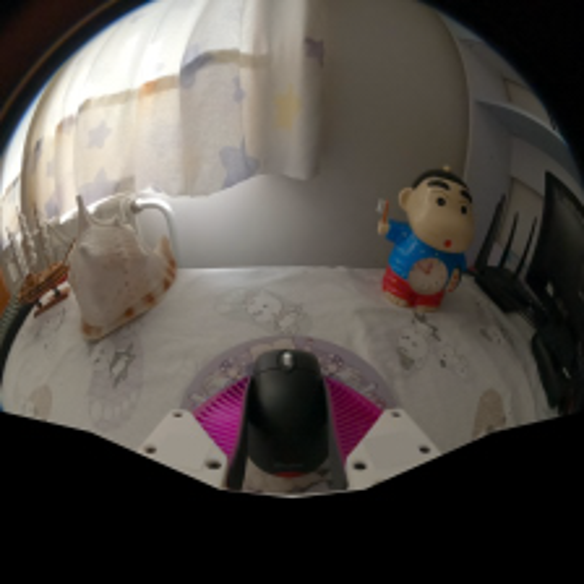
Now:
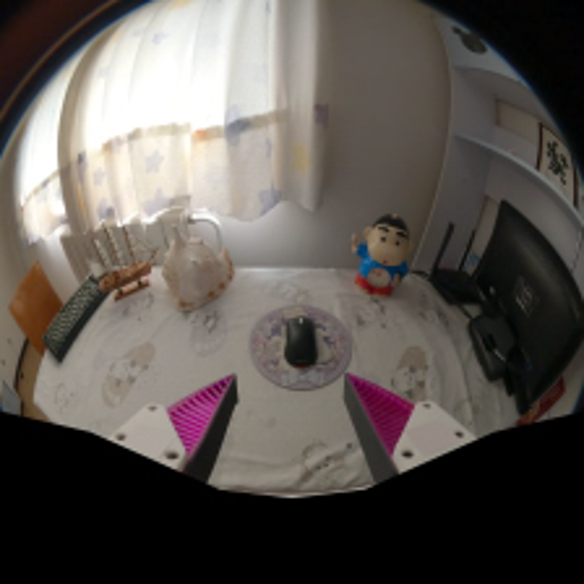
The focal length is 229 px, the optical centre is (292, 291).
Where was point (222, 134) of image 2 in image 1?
[177, 83]
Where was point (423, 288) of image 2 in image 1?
[473, 292]
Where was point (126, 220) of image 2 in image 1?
[68, 214]
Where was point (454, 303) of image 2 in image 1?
[511, 311]
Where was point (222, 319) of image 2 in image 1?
[139, 361]
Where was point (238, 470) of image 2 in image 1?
out of view
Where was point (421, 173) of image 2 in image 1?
[445, 142]
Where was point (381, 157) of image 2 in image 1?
[397, 116]
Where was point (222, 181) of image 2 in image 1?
[171, 142]
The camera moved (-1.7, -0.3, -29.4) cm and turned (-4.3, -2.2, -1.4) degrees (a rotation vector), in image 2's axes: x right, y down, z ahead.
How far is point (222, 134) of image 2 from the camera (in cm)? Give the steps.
In image 1: (177, 83)
Lens distortion: too large to triangulate
Depth by eye: about 52.8 cm
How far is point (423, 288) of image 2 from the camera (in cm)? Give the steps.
In image 1: (473, 292)
Lens distortion: too large to triangulate
Depth by eye: about 66.6 cm
